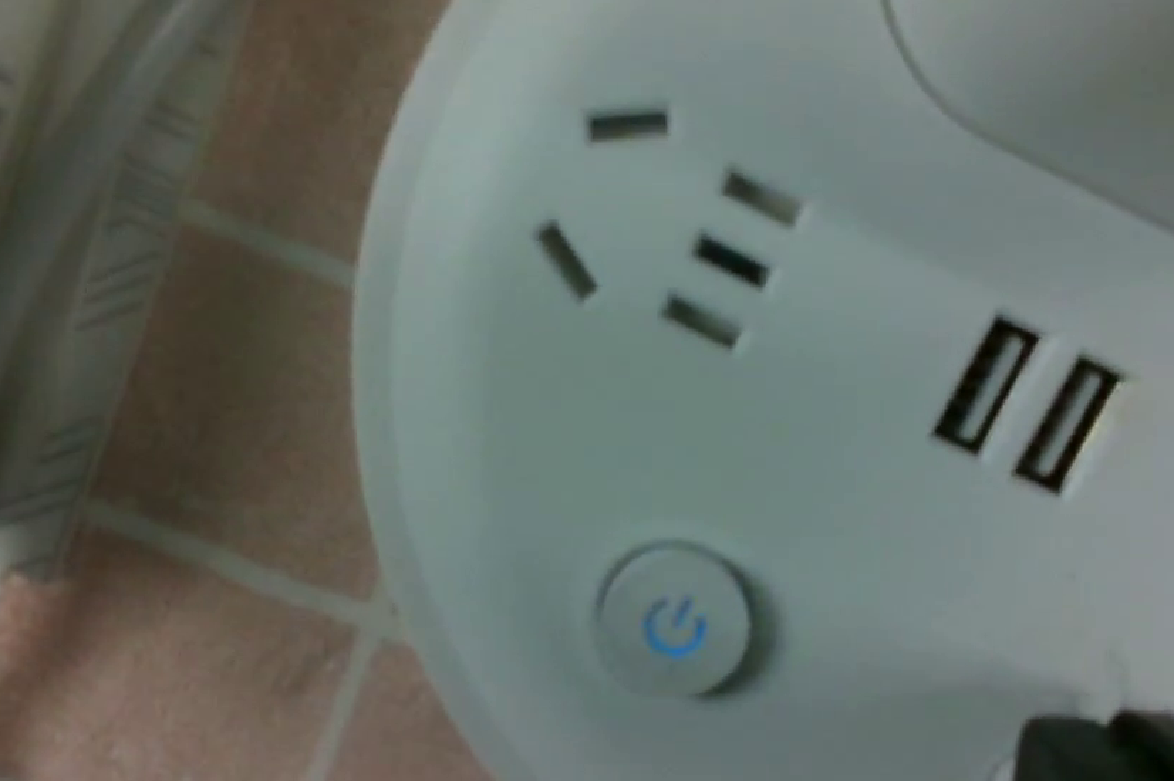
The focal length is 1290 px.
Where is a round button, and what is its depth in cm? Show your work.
Position in the image: (672, 618)
Edges: (596, 620), (749, 620)
Size in the image = 749 - 596 = 153 px
True size ~ 1.5 cm
Distance from the camera = focal length * true size / size in the image = 1290 * 1.5 / 153 = 12.6 cm
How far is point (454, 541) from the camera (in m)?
0.129
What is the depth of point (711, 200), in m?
0.120
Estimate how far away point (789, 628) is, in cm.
12.7
